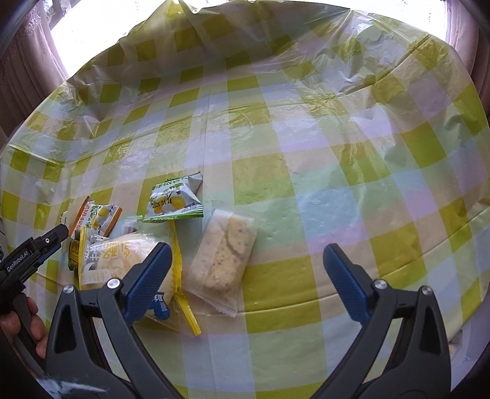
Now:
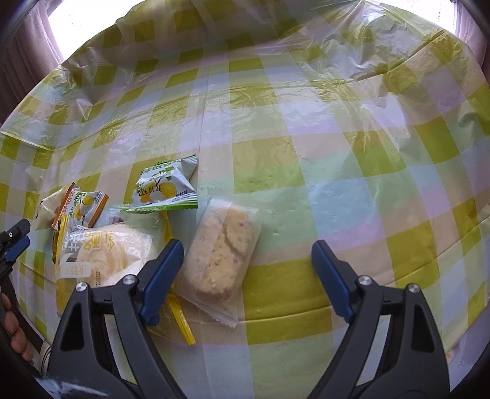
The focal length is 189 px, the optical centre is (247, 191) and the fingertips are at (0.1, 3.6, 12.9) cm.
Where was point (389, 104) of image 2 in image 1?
[376, 114]
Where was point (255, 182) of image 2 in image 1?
[252, 194]
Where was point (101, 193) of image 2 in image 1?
[115, 206]
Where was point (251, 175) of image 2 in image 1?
[248, 189]
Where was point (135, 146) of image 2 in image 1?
[145, 163]
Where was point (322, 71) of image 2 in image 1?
[313, 87]
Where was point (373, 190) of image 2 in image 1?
[357, 197]
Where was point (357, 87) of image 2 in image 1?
[346, 101]
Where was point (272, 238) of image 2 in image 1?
[266, 242]
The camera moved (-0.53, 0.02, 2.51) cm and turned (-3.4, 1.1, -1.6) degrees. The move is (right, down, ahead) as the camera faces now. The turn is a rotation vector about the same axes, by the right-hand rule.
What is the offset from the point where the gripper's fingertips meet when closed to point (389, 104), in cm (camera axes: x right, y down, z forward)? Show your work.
In image 1: (376, 114)
Lens distortion: too large to triangulate
Depth ~ 17.5 cm
Right of the camera ~ 18.5 cm
Down from the camera ~ -11.4 cm
Offset = (right, down, depth) - fingertips = (18.5, -11.4, 17.5) - (0.1, 3.6, 12.9) = (18.4, -15.0, 4.6) cm
Between the fingers? no
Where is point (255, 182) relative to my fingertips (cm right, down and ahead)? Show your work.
In image 1: (252, 194)
Lens distortion: small
Without the rotation = (252, 194) rotated by (3.4, -1.1, 1.6) degrees = (248, 183)
Shift in x = 248 - 255 = -7 px, too small to triangulate
Depth ~ 15.0 cm
Right of the camera = (x - centre x) * depth / focal length = (255 - 247) * 15.0 / 189 = 0.6 cm
Down from the camera = (y - centre y) * depth / focal length = (182 - 191) * 15.0 / 189 = -0.7 cm
Offset = (right, down, depth) - fingertips = (0.6, -0.7, 15.0) - (0.1, 3.6, 12.9) = (0.5, -4.3, 2.1) cm
Between the fingers? no
